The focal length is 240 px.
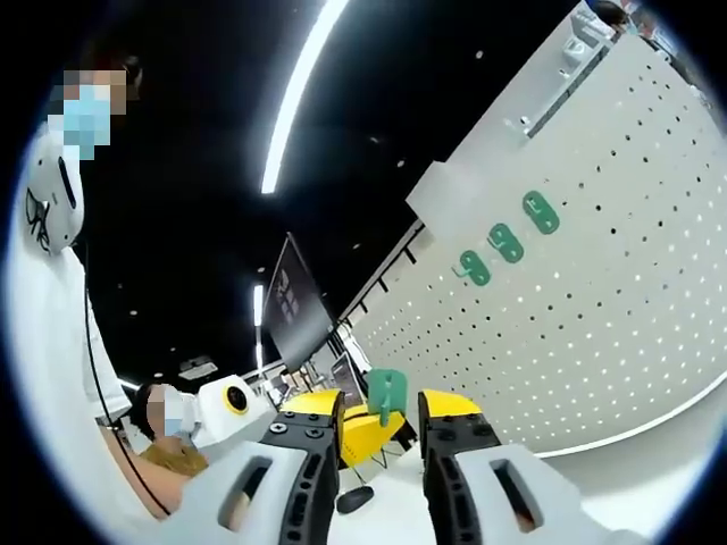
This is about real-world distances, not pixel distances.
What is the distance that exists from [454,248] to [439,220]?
9.279 feet

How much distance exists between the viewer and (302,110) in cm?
162.1

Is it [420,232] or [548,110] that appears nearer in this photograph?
[548,110]

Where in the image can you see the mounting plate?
[591, 329]

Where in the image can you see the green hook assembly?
(386,394)

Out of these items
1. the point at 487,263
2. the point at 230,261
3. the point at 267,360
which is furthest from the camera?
the point at 267,360

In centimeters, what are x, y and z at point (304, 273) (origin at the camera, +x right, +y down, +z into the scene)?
(-22.3, -2.0, 72.1)

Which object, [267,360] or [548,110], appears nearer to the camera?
[548,110]

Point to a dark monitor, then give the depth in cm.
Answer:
(297, 305), 80.8 cm

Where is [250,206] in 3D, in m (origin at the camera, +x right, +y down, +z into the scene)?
(-1.299, -0.753, 2.138)

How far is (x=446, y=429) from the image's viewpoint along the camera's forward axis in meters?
0.073

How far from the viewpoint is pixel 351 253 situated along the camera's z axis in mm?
3799

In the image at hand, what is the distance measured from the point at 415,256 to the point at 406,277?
388.2cm

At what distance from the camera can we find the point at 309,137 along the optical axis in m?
1.888

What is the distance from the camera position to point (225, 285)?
278.9 cm

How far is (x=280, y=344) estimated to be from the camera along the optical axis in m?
1.051

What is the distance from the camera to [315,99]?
62.17 inches

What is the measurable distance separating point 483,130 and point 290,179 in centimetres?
224.7

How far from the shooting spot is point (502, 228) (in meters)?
0.227

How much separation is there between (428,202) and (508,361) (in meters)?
2.988
